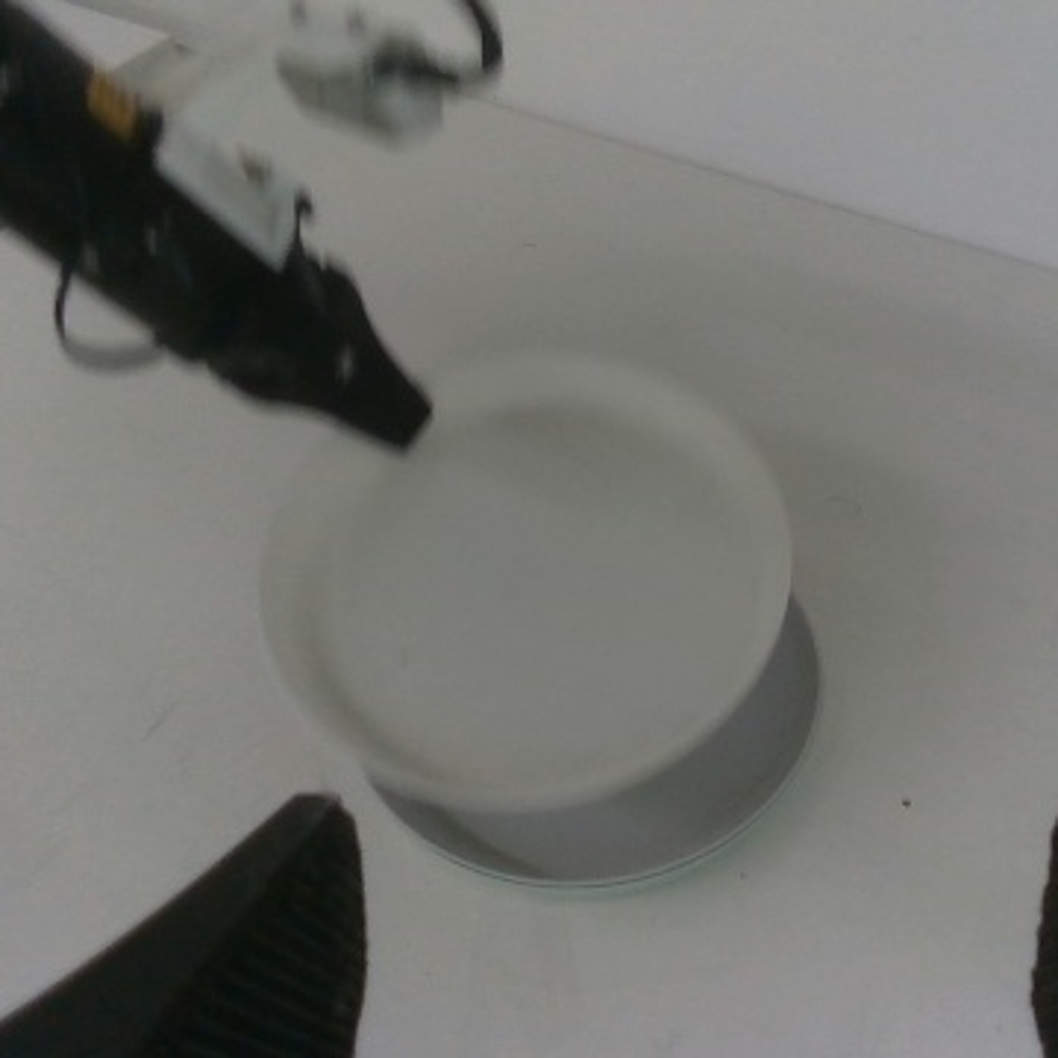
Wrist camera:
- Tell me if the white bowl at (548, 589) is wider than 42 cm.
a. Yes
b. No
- b. No
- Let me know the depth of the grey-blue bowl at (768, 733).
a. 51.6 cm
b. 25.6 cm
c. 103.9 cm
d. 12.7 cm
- a. 51.6 cm
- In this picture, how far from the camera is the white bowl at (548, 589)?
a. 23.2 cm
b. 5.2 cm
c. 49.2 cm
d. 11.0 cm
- c. 49.2 cm
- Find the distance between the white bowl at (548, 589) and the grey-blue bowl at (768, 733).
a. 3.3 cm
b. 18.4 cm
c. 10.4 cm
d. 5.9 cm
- c. 10.4 cm
